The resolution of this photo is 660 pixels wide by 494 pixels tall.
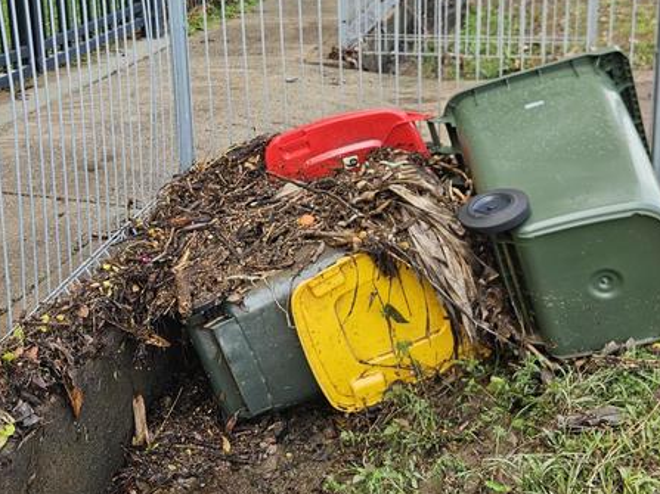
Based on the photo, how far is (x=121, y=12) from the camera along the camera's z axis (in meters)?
4.19

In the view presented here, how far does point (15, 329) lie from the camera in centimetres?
346

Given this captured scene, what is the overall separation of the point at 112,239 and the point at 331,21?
6.59 meters

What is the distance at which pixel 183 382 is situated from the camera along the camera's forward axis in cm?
433

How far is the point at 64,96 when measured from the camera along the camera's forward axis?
15.0ft

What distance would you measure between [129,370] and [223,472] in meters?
0.54

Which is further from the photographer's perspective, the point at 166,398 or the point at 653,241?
the point at 166,398

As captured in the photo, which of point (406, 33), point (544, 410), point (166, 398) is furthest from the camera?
point (406, 33)

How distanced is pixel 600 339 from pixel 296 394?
3.76 ft

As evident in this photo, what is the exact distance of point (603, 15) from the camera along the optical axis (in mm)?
10576

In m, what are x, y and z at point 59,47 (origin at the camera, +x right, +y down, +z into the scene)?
(-1.32, -0.98, 4.94)

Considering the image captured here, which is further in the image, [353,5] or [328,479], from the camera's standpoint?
[353,5]

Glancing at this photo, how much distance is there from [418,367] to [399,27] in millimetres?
5052

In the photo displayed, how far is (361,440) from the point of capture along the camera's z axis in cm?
375

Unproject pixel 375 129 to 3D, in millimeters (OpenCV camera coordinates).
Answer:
(205, -530, 4556)

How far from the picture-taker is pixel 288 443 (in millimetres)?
3933

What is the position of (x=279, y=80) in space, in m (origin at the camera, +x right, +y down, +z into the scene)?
(-0.38, -1.28, 7.77)

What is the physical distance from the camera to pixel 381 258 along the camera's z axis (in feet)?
12.1

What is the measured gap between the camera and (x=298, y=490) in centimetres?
365

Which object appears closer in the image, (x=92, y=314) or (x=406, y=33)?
(x=92, y=314)

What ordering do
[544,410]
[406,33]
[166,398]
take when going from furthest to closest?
[406,33], [166,398], [544,410]

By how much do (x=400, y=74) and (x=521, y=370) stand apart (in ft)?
16.3

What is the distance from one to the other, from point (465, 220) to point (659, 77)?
1593mm
